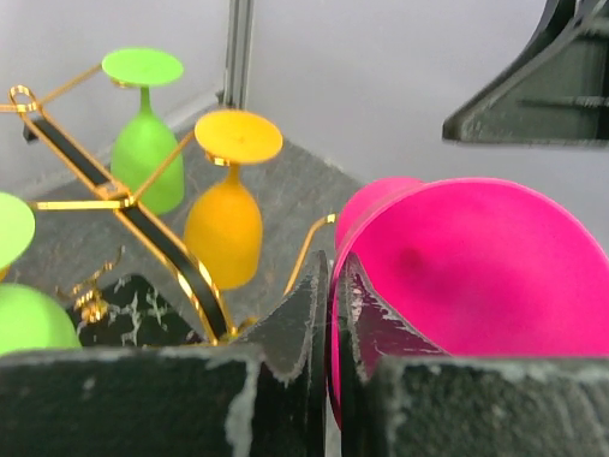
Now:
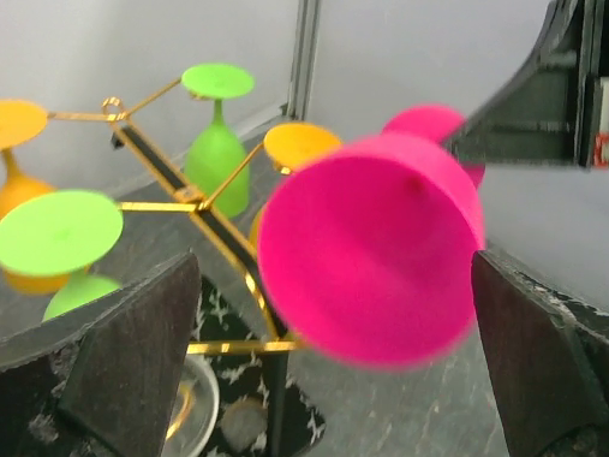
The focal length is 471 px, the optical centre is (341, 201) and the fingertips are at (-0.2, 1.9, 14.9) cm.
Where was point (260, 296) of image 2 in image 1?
[194, 296]
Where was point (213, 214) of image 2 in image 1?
[141, 211]
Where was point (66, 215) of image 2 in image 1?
out of view
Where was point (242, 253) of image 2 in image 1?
[172, 251]
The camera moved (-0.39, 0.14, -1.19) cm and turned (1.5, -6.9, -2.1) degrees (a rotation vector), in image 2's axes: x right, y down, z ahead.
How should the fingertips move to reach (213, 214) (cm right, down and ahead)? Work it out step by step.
Match in image 1: (141, 211)
Lens distortion: small
With the camera's turn undone = (141, 211) rotated by (-1.5, 6.9, 2.1) degrees = (204, 217)
Disparity in x = 204 - 213 = -9 px, too small to triangulate
Estimated depth ≈ 35.0 cm
Right of the camera = (x - centre x) * depth / focal length = (213 - 341) * 35.0 / 471 = -9.5 cm
Down from the camera = (y - centre y) * depth / focal length = (214 - 201) * 35.0 / 471 = 1.0 cm
Offset = (right, down, depth) - fingertips = (-9.5, 1.0, 35.0) - (-0.2, 1.9, 14.9) = (-9.3, -0.9, 20.1) cm
Between the fingers? no
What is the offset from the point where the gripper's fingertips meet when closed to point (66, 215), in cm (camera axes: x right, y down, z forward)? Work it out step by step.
Match in image 1: out of view, so can't triangulate
Estimated depth ≈ 31.1 cm
Right of the camera ≈ -18.4 cm
Down from the camera ≈ 1.0 cm
Offset = (right, down, depth) - fingertips = (-18.4, 1.0, 31.1) - (-0.2, 1.9, 14.9) = (-18.2, -0.9, 16.2) cm
Between the fingers? no
